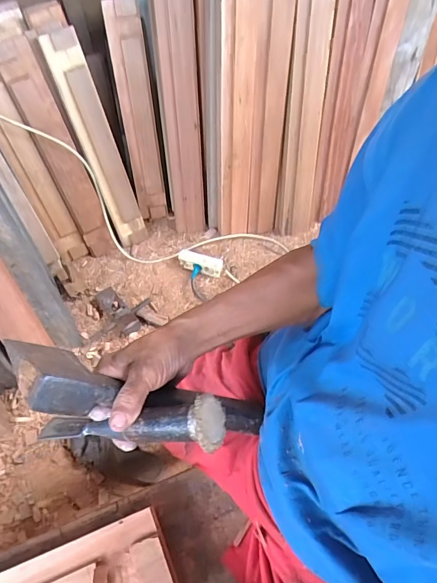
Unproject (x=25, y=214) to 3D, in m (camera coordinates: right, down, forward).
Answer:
(-0.605, -0.242, 1.274)

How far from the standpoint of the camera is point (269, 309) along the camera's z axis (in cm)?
47.3

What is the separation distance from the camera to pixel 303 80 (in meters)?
1.35

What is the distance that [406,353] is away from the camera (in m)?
0.29

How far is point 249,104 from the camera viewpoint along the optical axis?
135.2 cm

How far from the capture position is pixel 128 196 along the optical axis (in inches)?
57.07

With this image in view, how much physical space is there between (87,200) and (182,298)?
0.46 metres

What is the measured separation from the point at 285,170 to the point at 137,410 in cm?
128.4

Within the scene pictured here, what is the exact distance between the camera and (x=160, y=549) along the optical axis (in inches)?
20.16

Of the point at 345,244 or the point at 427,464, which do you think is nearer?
the point at 427,464

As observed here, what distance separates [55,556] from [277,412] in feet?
1.16

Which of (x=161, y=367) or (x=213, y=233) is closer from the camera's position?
(x=161, y=367)

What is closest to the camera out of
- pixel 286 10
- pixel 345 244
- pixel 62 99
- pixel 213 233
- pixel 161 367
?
pixel 345 244

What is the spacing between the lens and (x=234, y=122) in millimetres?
1387

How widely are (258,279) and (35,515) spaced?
1.04 meters

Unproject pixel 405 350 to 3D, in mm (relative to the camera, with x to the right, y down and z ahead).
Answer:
(131, 42, 293)

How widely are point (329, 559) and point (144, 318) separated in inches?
40.54

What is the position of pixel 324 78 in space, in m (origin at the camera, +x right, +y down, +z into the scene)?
(0.331, -0.668, 1.343)

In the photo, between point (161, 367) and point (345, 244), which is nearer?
point (345, 244)

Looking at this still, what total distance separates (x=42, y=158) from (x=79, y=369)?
104.0cm

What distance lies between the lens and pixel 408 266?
0.947ft

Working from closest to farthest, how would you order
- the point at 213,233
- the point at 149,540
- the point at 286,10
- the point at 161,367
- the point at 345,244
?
the point at 345,244 < the point at 161,367 < the point at 149,540 < the point at 286,10 < the point at 213,233

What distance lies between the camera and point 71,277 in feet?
4.47
